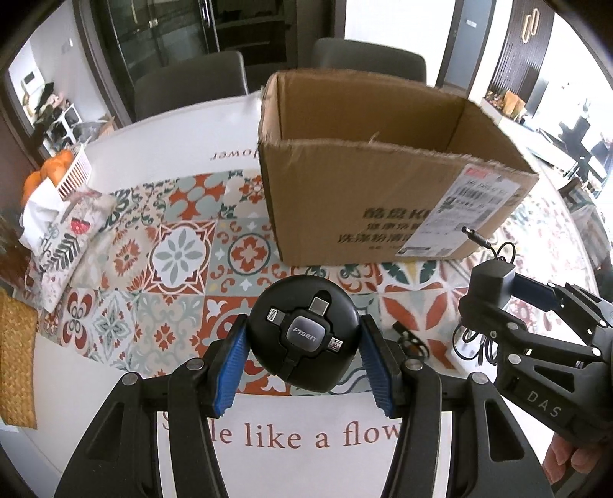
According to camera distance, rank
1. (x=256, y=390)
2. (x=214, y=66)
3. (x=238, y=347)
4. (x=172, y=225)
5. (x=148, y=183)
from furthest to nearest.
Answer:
(x=214, y=66) > (x=148, y=183) > (x=172, y=225) > (x=256, y=390) > (x=238, y=347)

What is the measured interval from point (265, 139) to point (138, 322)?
0.248 meters

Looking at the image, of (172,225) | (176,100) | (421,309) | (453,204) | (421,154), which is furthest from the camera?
(176,100)

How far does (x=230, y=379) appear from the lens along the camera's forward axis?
0.261ft

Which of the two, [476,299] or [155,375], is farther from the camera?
[155,375]

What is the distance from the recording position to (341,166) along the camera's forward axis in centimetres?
12.9

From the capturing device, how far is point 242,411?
0.186 m

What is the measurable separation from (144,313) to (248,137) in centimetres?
32.5

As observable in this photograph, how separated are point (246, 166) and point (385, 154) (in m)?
0.263

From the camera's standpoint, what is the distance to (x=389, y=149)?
0.116 meters

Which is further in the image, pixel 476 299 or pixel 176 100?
pixel 176 100

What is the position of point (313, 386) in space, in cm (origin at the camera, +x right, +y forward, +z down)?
(0.5, 10.3, 6.1)

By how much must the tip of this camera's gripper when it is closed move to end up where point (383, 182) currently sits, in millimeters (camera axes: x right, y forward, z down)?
(52, 9, -85)

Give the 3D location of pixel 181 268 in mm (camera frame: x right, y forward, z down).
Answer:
(-146, 254, 10)

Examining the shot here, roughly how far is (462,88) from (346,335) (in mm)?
4079

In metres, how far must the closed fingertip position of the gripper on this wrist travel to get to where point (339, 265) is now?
0.132

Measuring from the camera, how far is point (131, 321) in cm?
22.3

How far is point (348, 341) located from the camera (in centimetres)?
10.3

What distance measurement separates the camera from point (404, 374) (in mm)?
72

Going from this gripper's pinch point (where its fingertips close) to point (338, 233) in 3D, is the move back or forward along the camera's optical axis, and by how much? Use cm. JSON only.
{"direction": "forward", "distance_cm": 6.1}

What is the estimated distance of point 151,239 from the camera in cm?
27.3

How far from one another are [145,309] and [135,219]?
0.155 m

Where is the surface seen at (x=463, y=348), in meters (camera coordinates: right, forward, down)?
(0.166, 0.192, 0.091)

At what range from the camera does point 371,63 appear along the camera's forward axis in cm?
50.1

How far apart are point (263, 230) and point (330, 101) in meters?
0.169

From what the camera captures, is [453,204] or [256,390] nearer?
[453,204]

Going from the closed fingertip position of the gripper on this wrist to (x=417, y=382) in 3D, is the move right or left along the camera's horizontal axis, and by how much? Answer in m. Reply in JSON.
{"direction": "right", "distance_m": 0.038}
